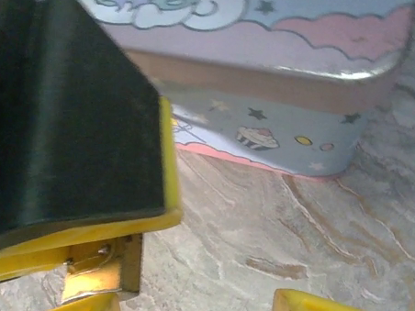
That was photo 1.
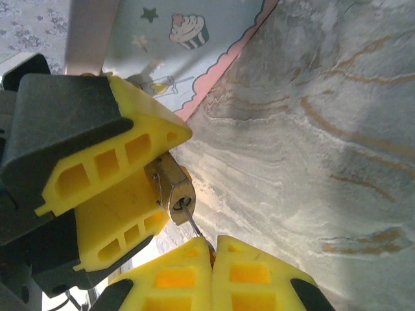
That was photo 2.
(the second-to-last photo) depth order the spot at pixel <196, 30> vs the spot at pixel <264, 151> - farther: The spot at pixel <264, 151>.
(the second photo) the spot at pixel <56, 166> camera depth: 7 cm.
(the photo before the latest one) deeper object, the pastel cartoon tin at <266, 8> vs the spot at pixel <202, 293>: The spot at pixel <202, 293>.
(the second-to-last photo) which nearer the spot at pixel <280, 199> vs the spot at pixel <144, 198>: The spot at pixel <144, 198>.
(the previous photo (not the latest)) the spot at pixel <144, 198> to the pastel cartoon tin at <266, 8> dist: 6 cm.
